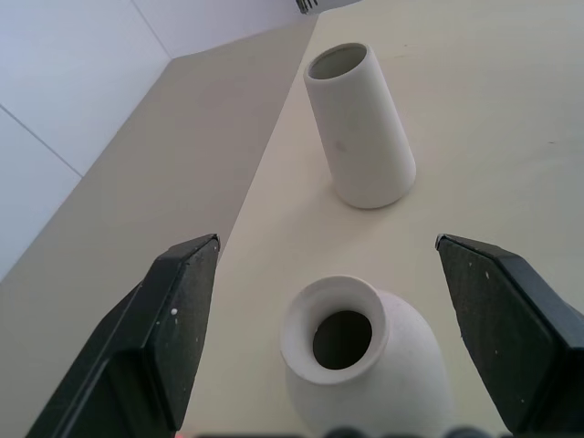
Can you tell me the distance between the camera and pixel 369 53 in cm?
26.4

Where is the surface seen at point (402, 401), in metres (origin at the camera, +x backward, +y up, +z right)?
(-0.155, -0.079, 0.048)

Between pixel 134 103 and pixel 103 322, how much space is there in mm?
833

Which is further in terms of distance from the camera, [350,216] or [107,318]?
[350,216]

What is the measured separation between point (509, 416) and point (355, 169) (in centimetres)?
25.6

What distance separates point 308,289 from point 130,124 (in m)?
0.719

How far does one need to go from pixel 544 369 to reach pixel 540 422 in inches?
0.48

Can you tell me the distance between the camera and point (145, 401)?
0.063 meters

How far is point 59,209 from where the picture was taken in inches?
25.11

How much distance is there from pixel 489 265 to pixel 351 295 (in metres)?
0.087

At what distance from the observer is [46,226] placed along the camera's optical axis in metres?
0.616

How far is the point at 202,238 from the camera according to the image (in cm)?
9.7

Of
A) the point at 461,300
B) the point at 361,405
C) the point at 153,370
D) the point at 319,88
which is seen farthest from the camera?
the point at 319,88

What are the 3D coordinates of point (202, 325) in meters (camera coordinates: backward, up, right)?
(-0.086, -0.025, -0.022)

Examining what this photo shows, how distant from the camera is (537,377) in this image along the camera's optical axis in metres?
0.063

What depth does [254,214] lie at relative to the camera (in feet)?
1.368

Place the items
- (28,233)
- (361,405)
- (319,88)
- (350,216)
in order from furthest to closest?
1. (28,233)
2. (350,216)
3. (319,88)
4. (361,405)

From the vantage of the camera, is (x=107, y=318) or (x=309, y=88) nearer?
(x=107, y=318)

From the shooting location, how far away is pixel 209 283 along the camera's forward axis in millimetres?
95

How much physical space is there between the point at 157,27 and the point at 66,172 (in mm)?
442

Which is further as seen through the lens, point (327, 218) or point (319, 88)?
point (327, 218)

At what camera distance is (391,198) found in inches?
13.42

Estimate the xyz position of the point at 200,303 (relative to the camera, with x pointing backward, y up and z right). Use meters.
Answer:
(-0.085, -0.019, -0.022)
